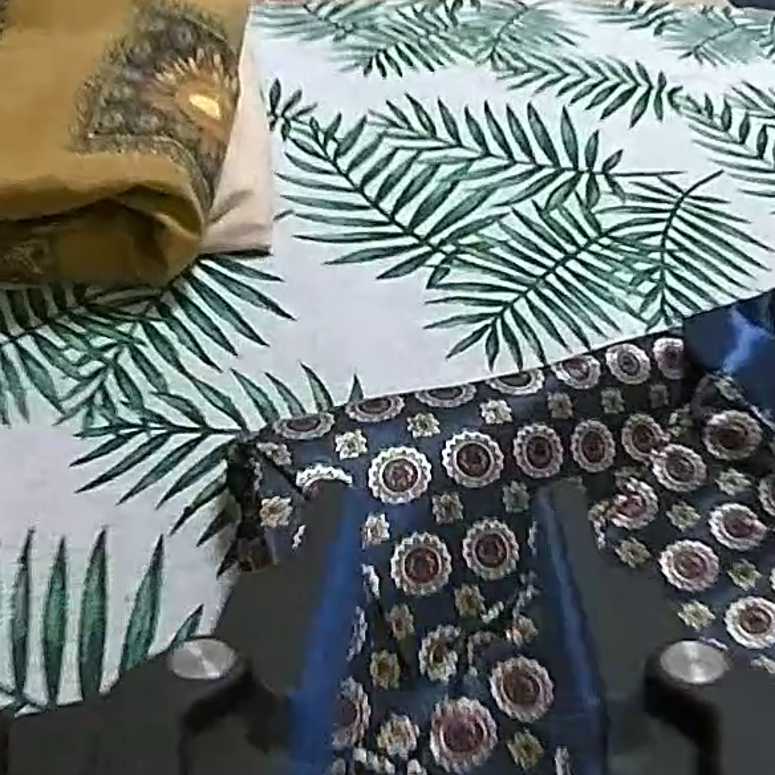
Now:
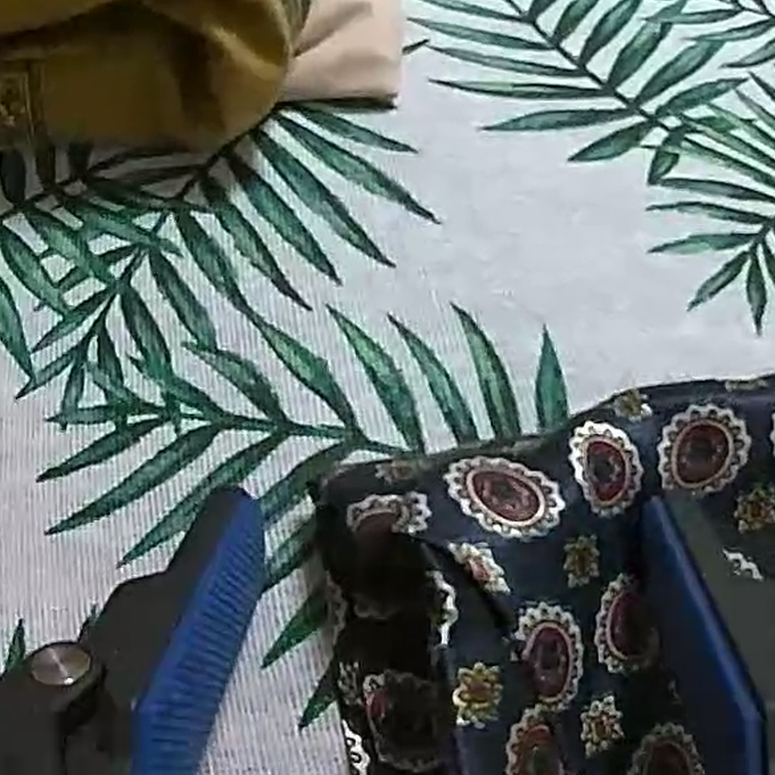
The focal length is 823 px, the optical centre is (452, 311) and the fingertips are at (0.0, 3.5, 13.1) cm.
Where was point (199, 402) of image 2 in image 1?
[160, 421]
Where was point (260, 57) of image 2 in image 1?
[186, 229]
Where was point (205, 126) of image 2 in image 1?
[155, 270]
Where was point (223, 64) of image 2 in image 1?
[165, 233]
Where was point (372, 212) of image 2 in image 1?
[256, 317]
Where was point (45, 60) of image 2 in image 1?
[59, 233]
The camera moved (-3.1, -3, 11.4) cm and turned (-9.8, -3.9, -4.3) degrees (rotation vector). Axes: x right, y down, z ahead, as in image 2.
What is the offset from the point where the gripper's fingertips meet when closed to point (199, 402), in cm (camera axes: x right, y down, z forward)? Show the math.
In image 1: (160, 421)
Lens distortion: large, but it has little effect on this depth
Corrected for the turn = (160, 421) rotated by (9.8, 3.9, 4.3) degrees = (221, 259)
Parallax in y = 259 − 402 = -143 px
Pixels from centre = 259 − 311 = -52 px
Depth = (focal length × move down − pixels from centre × move ahead) ÷ parallax = (823 × (-3) − (-52) × 11.4) ÷ (-143) = (-2469 − (-592.8)) ÷ (-143) = -1876.2 ÷ (-143) = 13.1 cm
Right of the camera ≈ -4.2 cm
Down from the camera ≈ 1.5 cm
Offset = (right, down, depth) − fingertips = (-4.2, 1.5, 13.1) − (0.0, 3.5, 13.1) = (-4.2, -2.0, 0.0) cm
Between the fingers? no
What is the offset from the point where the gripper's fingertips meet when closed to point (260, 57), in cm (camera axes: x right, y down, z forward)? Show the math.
In image 1: (186, 229)
Lens distortion: too large to triangulate
Estimated depth ≈ 15.7 cm
Right of the camera ≈ -3.9 cm
Down from the camera ≈ -5.1 cm
Offset = (right, down, depth) − fingertips = (-3.9, -5.1, 15.7) − (0.0, 3.5, 13.1) = (-3.9, -8.6, 2.6) cm
Between the fingers? no
